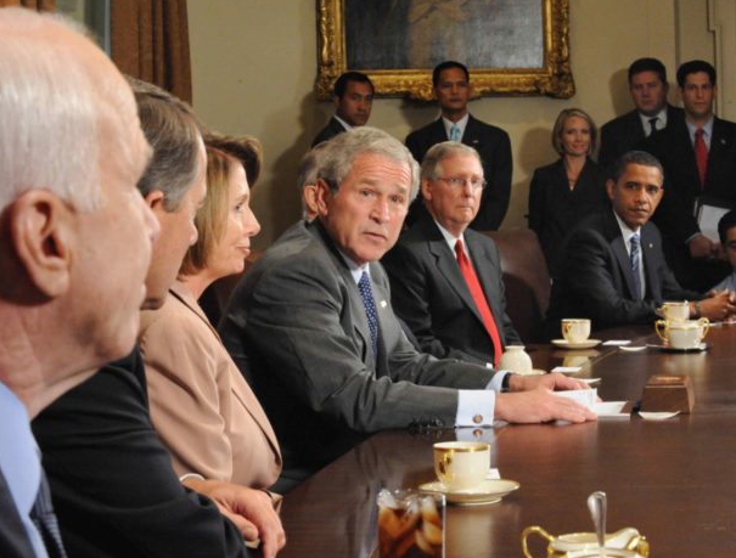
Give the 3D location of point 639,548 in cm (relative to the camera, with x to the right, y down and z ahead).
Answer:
(31, 31, 156)

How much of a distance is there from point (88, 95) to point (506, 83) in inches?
319

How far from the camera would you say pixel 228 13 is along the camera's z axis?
29.7 ft

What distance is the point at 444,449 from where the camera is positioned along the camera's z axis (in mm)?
2170

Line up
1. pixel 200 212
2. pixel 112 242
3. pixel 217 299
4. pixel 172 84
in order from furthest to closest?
pixel 172 84 > pixel 217 299 > pixel 200 212 > pixel 112 242

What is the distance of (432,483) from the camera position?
2230 millimetres

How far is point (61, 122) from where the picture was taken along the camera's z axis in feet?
3.33

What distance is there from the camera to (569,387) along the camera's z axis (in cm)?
321

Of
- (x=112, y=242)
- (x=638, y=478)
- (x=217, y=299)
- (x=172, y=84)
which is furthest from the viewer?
(x=172, y=84)

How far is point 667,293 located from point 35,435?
511 cm

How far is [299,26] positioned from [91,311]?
8.19 meters

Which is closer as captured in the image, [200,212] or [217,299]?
[200,212]

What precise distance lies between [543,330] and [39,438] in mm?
4662

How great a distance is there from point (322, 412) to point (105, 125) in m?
2.07

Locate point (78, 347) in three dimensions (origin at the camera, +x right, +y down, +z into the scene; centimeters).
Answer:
(-23, 5, 108)

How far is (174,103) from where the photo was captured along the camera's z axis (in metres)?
2.09

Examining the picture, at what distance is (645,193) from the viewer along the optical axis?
633 cm

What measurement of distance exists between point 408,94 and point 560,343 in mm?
4578

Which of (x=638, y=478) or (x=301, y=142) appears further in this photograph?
(x=301, y=142)

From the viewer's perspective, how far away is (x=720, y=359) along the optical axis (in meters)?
4.11

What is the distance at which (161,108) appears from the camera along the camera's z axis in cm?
205

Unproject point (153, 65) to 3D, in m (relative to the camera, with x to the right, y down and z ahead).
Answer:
(-1.20, -1.20, 7.59)
